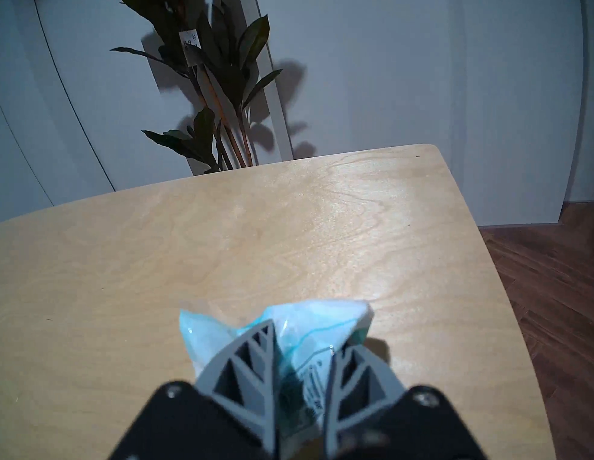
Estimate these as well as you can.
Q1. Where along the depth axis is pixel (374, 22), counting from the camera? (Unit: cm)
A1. 116 cm

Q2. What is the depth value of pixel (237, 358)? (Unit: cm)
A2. 9 cm

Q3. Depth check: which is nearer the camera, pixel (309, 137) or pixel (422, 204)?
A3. pixel (422, 204)

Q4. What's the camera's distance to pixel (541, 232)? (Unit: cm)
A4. 121 cm

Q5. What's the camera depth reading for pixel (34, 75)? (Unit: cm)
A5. 137 cm

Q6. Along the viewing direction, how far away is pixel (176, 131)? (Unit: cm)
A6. 133 cm

